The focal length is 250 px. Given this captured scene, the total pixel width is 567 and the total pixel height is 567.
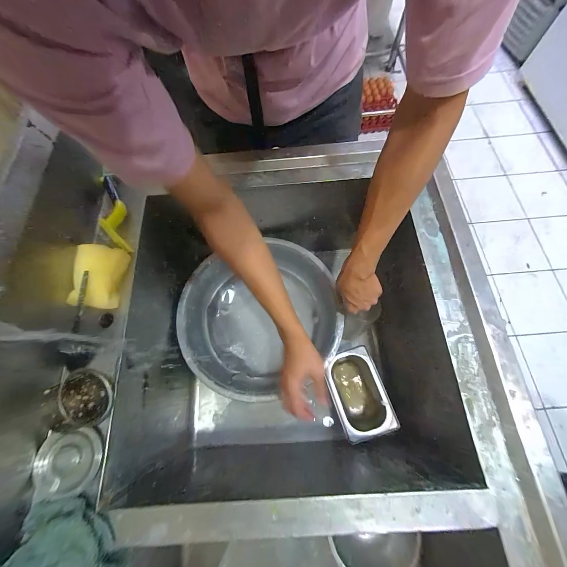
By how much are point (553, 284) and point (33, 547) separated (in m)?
1.999

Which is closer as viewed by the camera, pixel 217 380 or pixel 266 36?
pixel 266 36

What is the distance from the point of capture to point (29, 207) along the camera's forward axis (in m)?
0.350

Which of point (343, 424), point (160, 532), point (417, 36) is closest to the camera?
point (417, 36)

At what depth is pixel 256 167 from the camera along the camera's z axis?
0.509 m

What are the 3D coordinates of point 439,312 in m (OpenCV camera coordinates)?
(0.245, 0.045, 0.397)

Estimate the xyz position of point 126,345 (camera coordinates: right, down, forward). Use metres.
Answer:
(-0.258, 0.102, 0.414)

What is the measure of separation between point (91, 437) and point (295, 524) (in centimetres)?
28.8

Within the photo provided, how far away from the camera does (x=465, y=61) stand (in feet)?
0.760

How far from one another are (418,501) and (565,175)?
218.3 cm

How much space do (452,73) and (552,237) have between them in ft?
6.541

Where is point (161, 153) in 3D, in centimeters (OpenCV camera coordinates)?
(-11.9, -12.7, 24.7)

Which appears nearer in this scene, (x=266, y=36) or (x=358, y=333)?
(x=266, y=36)

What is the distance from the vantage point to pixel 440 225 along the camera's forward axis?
0.443 m

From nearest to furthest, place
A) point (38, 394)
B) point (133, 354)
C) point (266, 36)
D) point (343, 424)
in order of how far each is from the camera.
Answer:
1. point (266, 36)
2. point (38, 394)
3. point (133, 354)
4. point (343, 424)

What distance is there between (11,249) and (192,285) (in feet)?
1.054

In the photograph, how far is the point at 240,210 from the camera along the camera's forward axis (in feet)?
1.318

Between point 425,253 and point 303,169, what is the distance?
0.284 m

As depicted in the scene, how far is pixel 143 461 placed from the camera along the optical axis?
1.411ft

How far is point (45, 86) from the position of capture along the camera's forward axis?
0.568 feet

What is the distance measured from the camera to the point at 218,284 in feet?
2.205

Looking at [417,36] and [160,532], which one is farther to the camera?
[160,532]

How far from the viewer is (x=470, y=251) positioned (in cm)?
41.6
